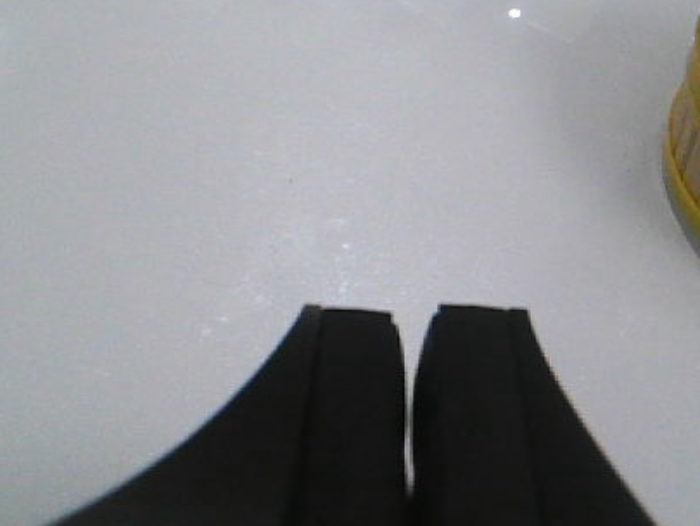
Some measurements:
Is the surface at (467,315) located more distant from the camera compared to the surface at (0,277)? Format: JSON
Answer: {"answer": false}
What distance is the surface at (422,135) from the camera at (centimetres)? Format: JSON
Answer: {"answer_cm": 47.2}
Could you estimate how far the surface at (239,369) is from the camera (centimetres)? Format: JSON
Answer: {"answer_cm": 38.5}
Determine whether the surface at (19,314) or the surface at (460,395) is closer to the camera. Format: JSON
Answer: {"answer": "surface at (460,395)"}
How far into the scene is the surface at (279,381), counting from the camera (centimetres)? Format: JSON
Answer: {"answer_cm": 9.5}
